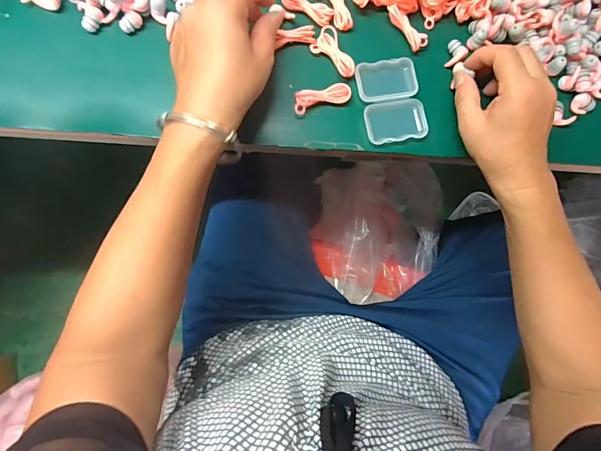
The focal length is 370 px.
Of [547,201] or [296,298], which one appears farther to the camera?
[296,298]

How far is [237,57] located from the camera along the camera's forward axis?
256mm

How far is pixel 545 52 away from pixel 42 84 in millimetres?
451

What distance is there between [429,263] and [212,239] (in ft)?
1.11

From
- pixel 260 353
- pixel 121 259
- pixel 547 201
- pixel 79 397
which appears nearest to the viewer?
pixel 79 397

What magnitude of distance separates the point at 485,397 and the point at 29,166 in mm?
1130

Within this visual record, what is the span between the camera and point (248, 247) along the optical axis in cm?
46.1

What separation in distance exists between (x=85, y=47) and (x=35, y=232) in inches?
35.94

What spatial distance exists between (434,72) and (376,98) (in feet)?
0.21

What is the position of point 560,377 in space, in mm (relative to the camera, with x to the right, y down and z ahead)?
(216, 126, 304)

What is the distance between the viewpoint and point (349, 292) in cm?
54.1

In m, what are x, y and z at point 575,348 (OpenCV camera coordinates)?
(0.223, 0.100, 0.295)

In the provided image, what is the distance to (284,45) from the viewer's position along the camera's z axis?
1.071 feet

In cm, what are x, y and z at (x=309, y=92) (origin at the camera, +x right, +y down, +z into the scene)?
(0.9, -11.8, 32.0)

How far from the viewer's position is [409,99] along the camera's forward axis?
0.33 m

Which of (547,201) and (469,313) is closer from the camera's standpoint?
(547,201)

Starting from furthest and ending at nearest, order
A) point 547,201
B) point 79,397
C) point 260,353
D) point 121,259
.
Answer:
point 260,353 > point 547,201 > point 121,259 > point 79,397

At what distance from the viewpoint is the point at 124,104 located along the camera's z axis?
0.32m

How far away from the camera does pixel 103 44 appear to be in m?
0.32

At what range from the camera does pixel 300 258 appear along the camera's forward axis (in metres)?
0.48

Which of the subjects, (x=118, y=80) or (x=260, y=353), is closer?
(x=118, y=80)

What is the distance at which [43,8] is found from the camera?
313 mm

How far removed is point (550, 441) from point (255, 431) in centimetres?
23.5
